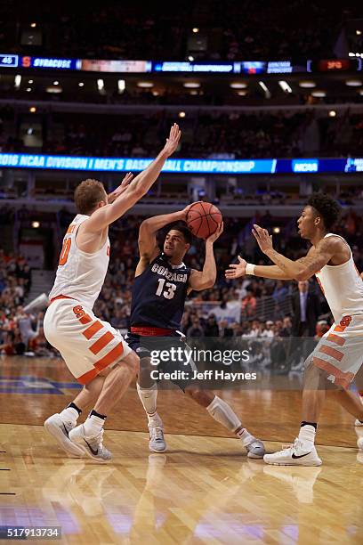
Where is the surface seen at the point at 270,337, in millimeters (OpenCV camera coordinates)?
(2092, 1509, 18625)

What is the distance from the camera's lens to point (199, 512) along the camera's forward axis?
4395 mm

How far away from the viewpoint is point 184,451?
6.88 m

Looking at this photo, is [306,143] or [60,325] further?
[306,143]

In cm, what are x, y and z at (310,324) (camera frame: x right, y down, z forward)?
(283, 115, 1753)

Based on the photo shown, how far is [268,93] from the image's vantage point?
38.8 m

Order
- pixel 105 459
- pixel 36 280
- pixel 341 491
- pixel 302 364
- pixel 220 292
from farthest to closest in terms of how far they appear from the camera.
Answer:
pixel 36 280 > pixel 220 292 > pixel 302 364 > pixel 105 459 > pixel 341 491

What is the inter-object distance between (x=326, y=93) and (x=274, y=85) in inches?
103

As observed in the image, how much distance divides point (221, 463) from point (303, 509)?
70.2 inches

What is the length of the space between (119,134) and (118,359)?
33.0m

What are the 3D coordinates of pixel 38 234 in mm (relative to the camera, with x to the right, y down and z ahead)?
(-6721, -1780, 37469)

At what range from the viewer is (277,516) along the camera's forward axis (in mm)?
4309

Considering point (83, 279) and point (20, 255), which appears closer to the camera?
point (83, 279)

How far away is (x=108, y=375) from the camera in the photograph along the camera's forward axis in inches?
244

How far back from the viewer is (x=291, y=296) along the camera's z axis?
2058 cm

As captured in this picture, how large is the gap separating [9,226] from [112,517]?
33.8 meters

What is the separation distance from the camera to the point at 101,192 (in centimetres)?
642

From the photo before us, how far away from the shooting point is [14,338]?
22.5m

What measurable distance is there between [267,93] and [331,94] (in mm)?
3104

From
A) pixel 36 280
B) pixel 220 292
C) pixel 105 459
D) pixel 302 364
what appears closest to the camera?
pixel 105 459

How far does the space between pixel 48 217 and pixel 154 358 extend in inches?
1211

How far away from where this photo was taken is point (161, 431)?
270 inches

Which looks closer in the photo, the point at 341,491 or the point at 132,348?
the point at 341,491
